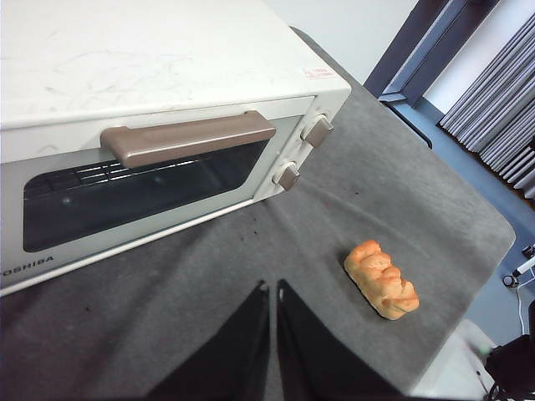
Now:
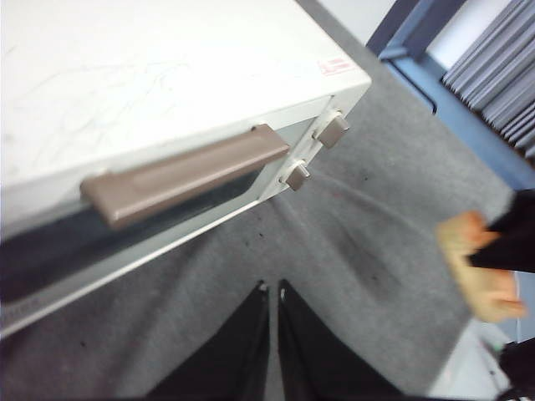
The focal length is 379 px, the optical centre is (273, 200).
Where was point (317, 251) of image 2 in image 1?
[308, 250]
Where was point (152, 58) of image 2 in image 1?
[163, 51]
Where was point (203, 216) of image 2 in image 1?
[202, 204]
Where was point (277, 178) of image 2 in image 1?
[270, 177]
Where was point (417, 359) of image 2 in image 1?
[403, 354]
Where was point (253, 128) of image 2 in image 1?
[245, 112]
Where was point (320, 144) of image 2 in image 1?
[309, 147]
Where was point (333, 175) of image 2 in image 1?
[325, 186]
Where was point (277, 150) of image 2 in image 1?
[265, 129]
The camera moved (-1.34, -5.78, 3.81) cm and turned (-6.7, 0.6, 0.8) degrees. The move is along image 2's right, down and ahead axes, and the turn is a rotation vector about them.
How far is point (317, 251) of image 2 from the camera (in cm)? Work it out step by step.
Match in image 1: (308, 250)
Lens distortion: small
Without the rotation = (308, 250) rotated by (6.7, -0.6, -0.8) degrees = (304, 205)
Parallax in y = 205 - 251 = -46 px
Pixels from centre = 205 - 200 = 5 px
Depth = (focal length · move down - pixels from centre · move ahead) / parallax = (379 · (-5.78) - 5 · 3.81) / (-46) = (-2190.62 - 19.05) / (-46) = -2209.67 / (-46) = 48.0 cm
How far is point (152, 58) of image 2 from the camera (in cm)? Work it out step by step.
Match in image 1: (163, 51)
Lens distortion: small
Without the rotation = (163, 51) rotated by (6.7, -0.6, -0.8) degrees = (150, -2)
Parallax in y = -2 - 58 = -60 px
Pixels from centre = -2 - 200 = -202 px
Depth = (focal length · move down - pixels from centre · move ahead) / parallax = (379 · (-5.78) - (-202) · 3.81) / (-60) = (-2190.62 - (-769.62)) / (-60) = -1421 / (-60) = 23.7 cm
